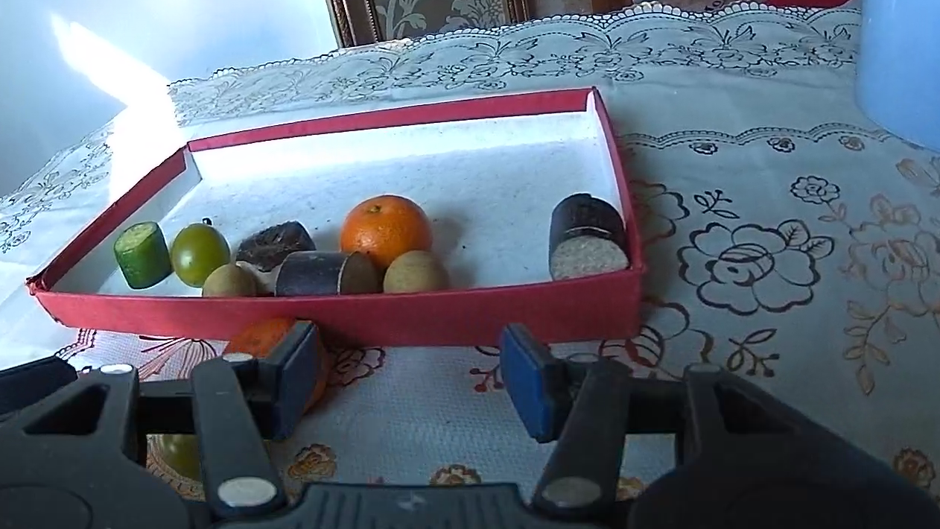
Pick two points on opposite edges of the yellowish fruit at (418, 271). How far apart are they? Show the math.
Real size ≈ 2.4 cm
Opposite edges: (386, 271), (445, 271)
Size in the image = 445 - 386 = 59 px
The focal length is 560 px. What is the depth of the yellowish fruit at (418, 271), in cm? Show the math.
Distance = focal length × real size / size in the image = 560 × 2.4 / 59 = 22.8 cm
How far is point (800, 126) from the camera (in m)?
0.298
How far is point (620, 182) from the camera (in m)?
0.247
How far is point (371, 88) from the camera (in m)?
0.556
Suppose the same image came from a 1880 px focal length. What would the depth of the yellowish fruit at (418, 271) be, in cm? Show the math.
Distance = focal length × real size / size in the image = 1880 × 2.4 / 59 = 76.5 cm
